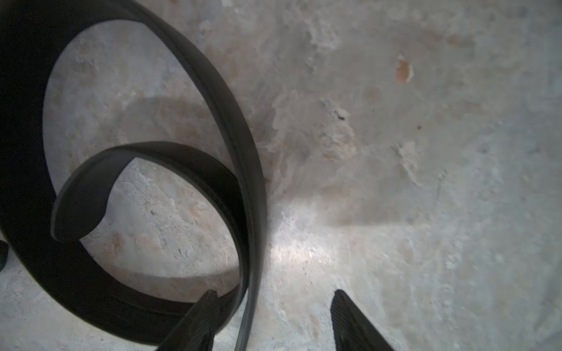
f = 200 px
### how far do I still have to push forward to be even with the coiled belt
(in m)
0.079 m.

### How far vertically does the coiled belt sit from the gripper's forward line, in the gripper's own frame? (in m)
Up: 0.114 m.

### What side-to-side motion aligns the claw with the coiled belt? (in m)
Left: 0.139 m.

